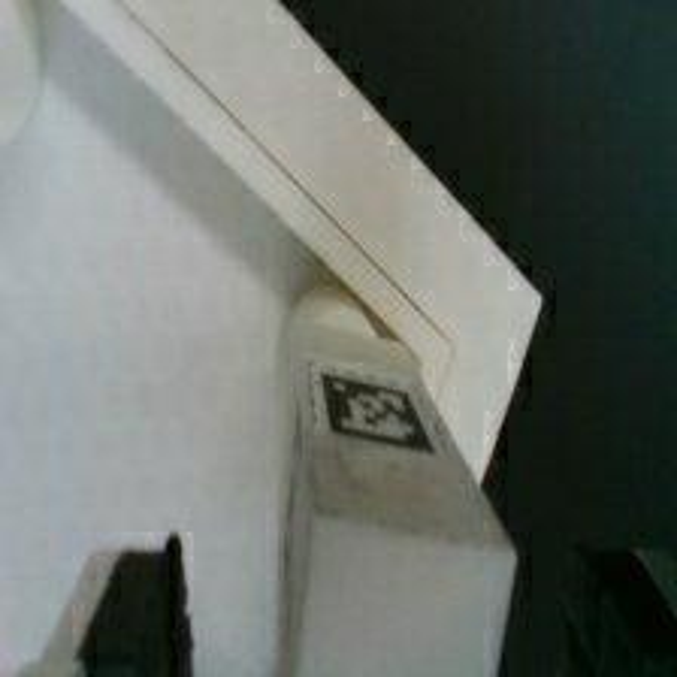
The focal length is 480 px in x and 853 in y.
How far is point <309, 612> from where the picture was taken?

6.4 cm

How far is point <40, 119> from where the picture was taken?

14.2 cm

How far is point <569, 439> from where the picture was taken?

18.3 cm

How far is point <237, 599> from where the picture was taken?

16.9 cm

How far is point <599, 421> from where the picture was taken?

18.4 cm

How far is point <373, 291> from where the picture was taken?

13.6 cm

